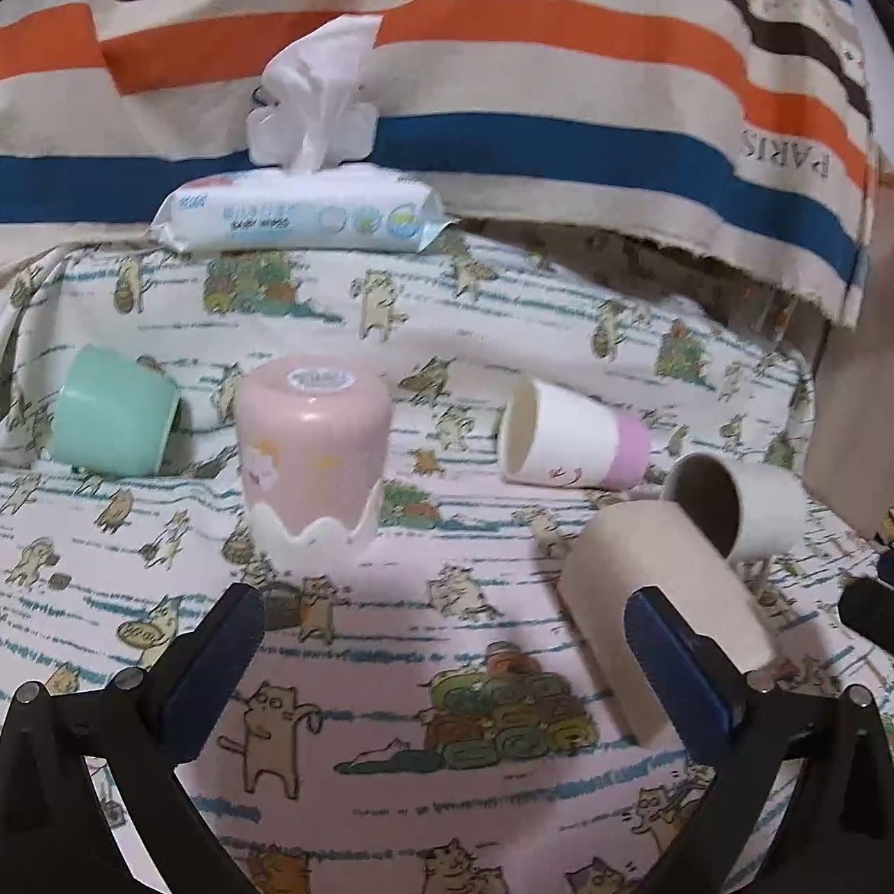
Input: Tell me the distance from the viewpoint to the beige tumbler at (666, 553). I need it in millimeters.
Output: Approximately 168 millimeters
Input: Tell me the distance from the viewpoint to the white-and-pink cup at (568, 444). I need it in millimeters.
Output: Approximately 290 millimeters
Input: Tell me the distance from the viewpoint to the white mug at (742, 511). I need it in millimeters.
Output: Approximately 213 millimeters
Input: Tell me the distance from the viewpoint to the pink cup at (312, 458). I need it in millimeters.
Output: Approximately 187 millimeters
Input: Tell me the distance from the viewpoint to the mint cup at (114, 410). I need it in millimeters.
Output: Approximately 227 millimeters
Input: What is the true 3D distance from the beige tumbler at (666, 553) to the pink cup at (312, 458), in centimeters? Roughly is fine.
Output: Approximately 16 centimeters
